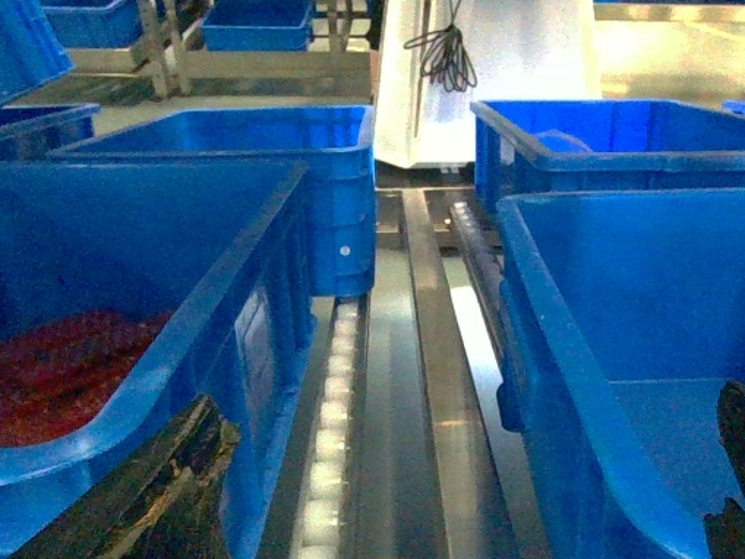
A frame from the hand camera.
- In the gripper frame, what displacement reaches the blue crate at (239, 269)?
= Left: 0.101 meters; down: 0.083 meters; forward: 0.193 meters.
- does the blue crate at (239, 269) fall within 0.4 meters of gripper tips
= Yes.
